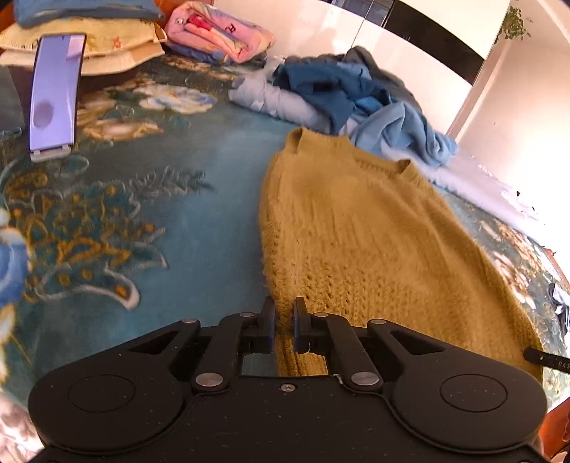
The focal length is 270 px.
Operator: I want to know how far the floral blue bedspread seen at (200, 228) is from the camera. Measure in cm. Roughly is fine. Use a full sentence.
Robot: The depth of the floral blue bedspread seen at (200, 228) is 24cm.
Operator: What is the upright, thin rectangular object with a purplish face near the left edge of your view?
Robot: It looks like a smartphone standing upright.
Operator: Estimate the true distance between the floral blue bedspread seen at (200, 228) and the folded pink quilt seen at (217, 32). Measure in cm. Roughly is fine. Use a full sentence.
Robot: Measured point to point, the floral blue bedspread seen at (200, 228) and the folded pink quilt seen at (217, 32) are 104cm apart.
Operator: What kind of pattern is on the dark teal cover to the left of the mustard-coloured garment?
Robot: A floral pattern
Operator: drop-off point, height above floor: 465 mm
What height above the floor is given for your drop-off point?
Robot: 465 mm
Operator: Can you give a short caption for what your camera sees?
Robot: Gripper over a mustard garment on a bed
